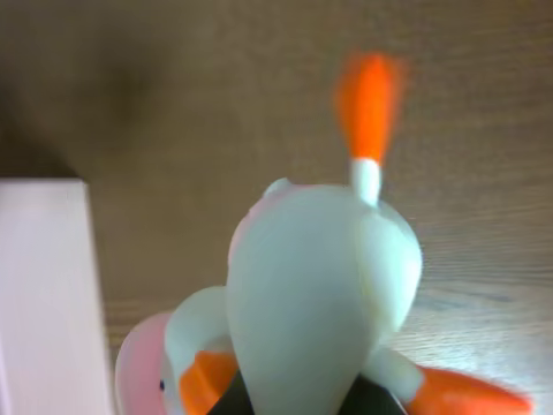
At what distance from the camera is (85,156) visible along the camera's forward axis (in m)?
0.28

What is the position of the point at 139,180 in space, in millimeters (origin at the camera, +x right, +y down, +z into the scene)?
(-101, -20, 277)

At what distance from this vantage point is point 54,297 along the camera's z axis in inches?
9.59

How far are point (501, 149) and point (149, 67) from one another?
0.866ft

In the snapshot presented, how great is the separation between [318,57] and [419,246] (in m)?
0.16

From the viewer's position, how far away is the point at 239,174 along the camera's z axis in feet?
0.90

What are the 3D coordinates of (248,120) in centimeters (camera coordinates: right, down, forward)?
(-2.0, -6.3, 27.2)

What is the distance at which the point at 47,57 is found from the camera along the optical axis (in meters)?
0.27

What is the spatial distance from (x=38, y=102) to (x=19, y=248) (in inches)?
4.70

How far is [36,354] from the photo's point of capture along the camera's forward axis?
22.8cm

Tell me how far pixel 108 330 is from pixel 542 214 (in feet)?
1.10

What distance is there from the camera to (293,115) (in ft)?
0.89

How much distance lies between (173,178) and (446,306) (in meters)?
0.23

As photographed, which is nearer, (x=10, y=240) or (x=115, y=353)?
(x=10, y=240)

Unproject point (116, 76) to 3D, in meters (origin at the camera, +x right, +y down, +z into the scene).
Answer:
(-0.116, -0.095, 0.272)

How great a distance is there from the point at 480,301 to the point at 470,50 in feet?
0.61

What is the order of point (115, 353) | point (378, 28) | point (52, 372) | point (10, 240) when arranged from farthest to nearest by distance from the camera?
point (115, 353), point (378, 28), point (52, 372), point (10, 240)

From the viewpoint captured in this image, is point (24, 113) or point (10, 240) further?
point (24, 113)

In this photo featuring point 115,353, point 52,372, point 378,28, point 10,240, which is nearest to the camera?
point 10,240

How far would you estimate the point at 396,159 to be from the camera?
0.890 ft

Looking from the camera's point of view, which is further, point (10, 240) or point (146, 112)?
point (146, 112)

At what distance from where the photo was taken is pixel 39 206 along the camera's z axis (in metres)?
0.23

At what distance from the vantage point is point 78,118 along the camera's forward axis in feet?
0.90
